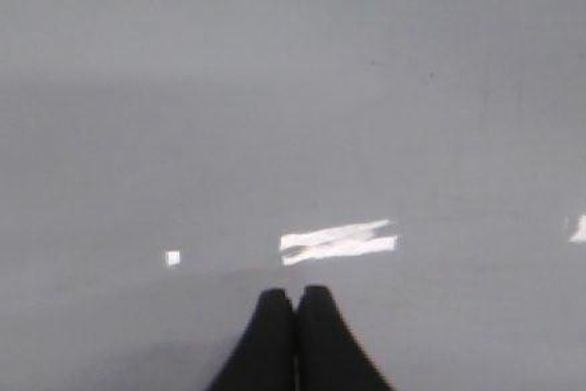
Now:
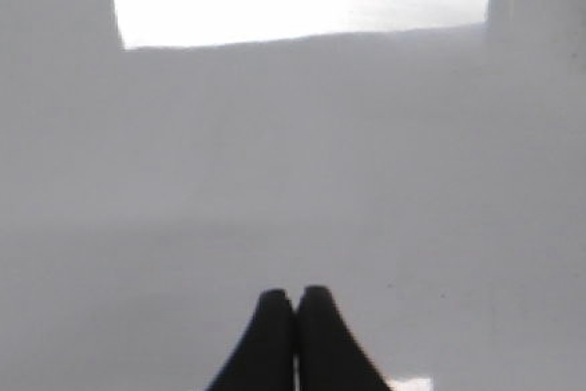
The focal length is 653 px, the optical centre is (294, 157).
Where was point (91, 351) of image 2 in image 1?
[34, 131]
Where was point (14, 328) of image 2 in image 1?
out of view
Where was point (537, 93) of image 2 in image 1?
out of view
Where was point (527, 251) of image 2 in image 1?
[530, 33]
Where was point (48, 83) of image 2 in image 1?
out of view
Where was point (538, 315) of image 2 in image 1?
[534, 103]
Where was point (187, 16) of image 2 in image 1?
out of view
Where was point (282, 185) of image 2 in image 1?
out of view
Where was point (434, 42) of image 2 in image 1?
out of view
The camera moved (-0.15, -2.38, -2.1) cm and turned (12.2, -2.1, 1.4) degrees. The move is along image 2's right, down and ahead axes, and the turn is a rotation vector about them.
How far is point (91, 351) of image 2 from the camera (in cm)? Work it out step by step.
In image 1: (34, 131)
Lens distortion: small
Without the rotation = (34, 131) rotated by (-12.2, 2.1, -1.4) degrees = (59, 277)
Shift in y = 277 − 351 = -74 px
Pixels from centre = 277 − 157 = 120 px
Depth = (focal length × move down − pixels from centre × move ahead) ÷ shift = (653 × (-2.38) − 120 × (-2.1)) ÷ (-74) = (-1554.14 − (-252)) ÷ (-74) = -1302.14 ÷ (-74) = 17.6 cm
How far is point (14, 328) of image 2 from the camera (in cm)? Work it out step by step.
In image 1: out of view, so can't triangulate
Depth by eye ≈ 18.1 cm
